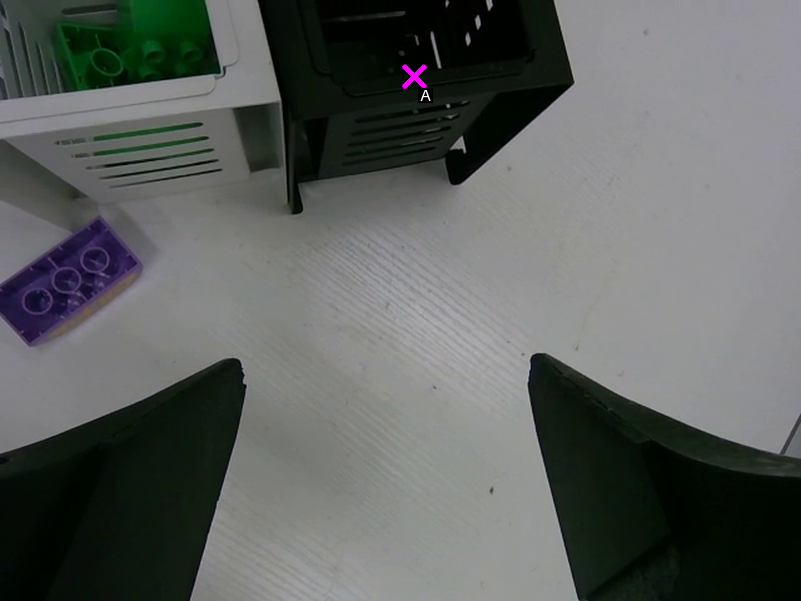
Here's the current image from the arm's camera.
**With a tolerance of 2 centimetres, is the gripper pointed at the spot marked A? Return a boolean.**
False

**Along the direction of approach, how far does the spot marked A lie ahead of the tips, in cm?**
8.9

